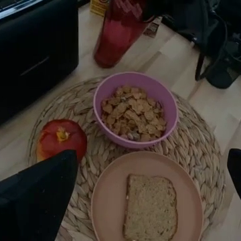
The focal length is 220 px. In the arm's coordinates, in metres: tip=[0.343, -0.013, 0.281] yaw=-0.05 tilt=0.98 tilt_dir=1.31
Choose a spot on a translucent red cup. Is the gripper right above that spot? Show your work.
Translucent red cup: at (118, 30)
Spot straight below the gripper: (93, 230)
Offset right in the image ≈ -0.002 m
Offset up in the image ≈ 0.340 m
Image right, in the arm's axes = (cos(yaw), sin(yaw)) = (cos(-0.05), sin(-0.05)) = (0.999, -0.050)
Image up, in the arm's axes = (-sin(yaw), cos(yaw)) = (0.050, 0.999)
Move = offset right × image right + offset up × image up = -0.002 × (0.999, -0.050) + 0.340 × (0.050, 0.999) = (0.015, 0.340) m
Target = tip + move = (0.343, -0.013) + (0.015, 0.340) = (0.358, 0.327) m
Distance to move = √(0.015² + 0.340²) = 0.340 m
Lined up (within 0.02 m)? 0.340 ≥ 0.02, so no
